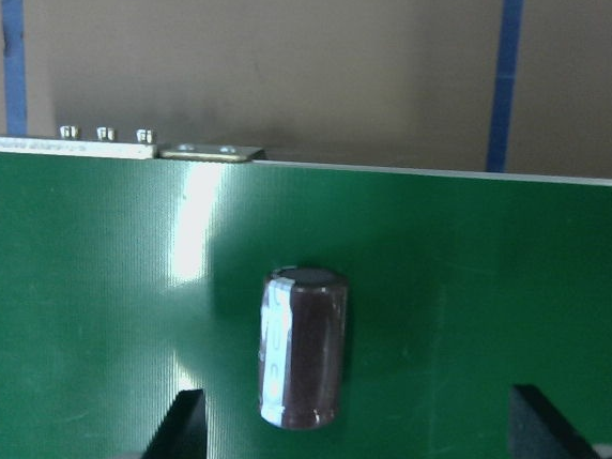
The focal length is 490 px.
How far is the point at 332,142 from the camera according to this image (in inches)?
9.86

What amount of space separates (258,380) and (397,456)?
67 millimetres

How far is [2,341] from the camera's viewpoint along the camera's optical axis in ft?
0.645

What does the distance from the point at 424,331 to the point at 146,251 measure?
0.113 metres

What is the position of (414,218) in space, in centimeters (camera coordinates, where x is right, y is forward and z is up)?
(4.2, 19.0, 0.4)

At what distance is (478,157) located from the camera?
251 mm

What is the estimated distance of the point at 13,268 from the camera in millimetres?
192

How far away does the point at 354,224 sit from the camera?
0.624 ft

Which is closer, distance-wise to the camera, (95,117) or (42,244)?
(42,244)

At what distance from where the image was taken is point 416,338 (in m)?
0.198

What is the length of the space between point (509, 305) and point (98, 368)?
0.165 meters

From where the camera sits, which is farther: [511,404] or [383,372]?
[383,372]

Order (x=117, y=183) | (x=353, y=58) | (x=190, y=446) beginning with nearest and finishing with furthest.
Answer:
(x=190, y=446)
(x=117, y=183)
(x=353, y=58)

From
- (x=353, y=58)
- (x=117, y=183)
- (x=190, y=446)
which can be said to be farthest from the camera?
(x=353, y=58)

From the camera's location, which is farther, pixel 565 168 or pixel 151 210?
pixel 565 168

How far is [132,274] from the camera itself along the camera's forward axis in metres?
0.193

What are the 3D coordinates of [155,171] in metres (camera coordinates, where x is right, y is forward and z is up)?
(-0.056, 0.185, 0.022)

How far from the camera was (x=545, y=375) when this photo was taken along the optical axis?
202mm

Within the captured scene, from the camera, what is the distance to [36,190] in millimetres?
186

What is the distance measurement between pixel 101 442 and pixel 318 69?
193 millimetres

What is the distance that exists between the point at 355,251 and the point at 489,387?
0.262 feet

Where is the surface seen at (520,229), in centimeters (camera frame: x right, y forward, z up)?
(8.3, 19.0, 0.0)
